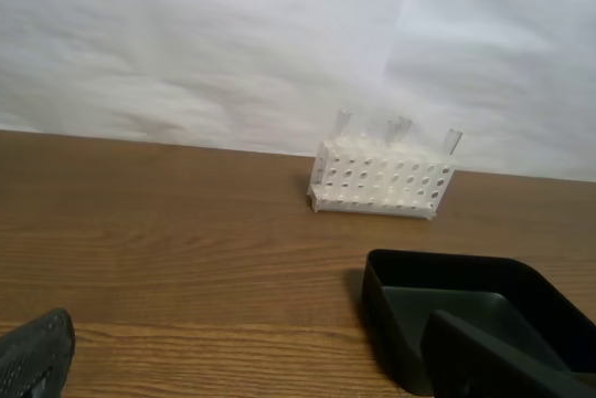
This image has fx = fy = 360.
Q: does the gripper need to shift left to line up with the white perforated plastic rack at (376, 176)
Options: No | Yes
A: No
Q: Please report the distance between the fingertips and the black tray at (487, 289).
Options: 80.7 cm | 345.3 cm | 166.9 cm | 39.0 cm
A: 39.0 cm
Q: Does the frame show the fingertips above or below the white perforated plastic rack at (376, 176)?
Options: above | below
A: below
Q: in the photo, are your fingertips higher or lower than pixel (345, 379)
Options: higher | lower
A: higher
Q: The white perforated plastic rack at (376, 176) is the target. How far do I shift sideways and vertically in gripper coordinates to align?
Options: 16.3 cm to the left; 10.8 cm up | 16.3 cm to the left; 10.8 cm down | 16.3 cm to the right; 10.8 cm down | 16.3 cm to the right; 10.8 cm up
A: 16.3 cm to the right; 10.8 cm down
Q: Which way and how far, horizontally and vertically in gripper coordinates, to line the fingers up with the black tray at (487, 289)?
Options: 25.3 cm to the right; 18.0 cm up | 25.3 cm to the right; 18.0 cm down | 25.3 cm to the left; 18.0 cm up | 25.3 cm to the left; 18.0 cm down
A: 25.3 cm to the right; 18.0 cm down
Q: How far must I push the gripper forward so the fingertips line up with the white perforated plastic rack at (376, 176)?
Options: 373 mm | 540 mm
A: 373 mm
